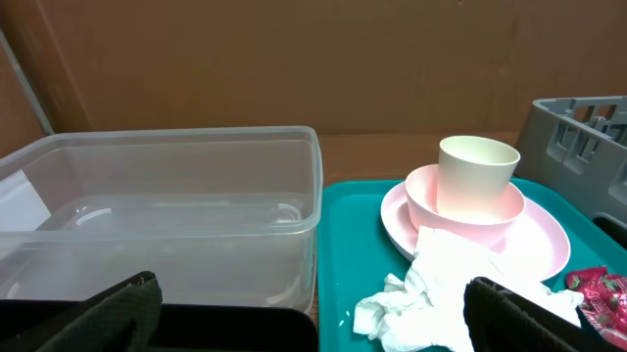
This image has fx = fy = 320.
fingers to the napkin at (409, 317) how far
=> Something like 7.1 inches.
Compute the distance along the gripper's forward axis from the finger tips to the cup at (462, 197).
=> About 8.6 inches, forward only.
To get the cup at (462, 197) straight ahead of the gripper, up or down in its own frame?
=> For pointing at the cup at (462, 197), the required vertical shift in the gripper frame is down.
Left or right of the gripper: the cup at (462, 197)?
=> Pretty sure it's right.
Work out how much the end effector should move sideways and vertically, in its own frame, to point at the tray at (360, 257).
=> Shift 1.8 inches to the right and 5.8 inches down.
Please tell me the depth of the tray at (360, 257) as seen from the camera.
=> It's about 13.0 inches away.
